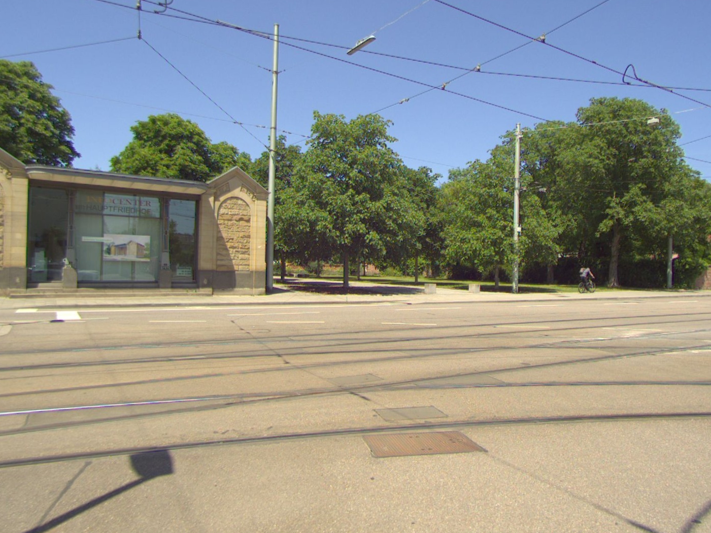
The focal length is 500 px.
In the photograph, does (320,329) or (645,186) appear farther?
(645,186)

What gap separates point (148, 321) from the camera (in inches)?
439

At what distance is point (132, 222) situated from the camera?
66.5ft

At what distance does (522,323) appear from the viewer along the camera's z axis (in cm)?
1312

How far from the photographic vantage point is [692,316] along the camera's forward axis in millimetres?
16070

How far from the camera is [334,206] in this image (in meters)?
23.7

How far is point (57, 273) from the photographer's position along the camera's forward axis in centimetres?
1866

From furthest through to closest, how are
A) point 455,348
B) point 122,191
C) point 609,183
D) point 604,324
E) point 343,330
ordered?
point 609,183
point 122,191
point 604,324
point 343,330
point 455,348

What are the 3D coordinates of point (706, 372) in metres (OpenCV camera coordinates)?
(5.09, 1.48, 7.37)

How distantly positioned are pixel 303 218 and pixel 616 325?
1525cm

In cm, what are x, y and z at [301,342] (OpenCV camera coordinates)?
(-100, 136, 926)

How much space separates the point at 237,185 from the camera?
2179cm

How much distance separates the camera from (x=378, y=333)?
34.6 ft

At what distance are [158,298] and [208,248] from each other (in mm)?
3650

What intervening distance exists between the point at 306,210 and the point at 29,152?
19.5 m

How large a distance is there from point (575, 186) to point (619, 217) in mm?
3864

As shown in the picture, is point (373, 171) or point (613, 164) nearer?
point (373, 171)

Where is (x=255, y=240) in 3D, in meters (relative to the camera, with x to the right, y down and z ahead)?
(-4.50, -1.13, 22.18)

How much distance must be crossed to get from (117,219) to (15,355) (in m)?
13.7

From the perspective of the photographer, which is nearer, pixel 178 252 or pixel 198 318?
pixel 198 318

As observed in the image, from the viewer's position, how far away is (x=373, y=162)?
24.8m

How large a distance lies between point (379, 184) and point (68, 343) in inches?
732

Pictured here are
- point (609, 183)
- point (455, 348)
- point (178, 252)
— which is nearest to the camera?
point (455, 348)
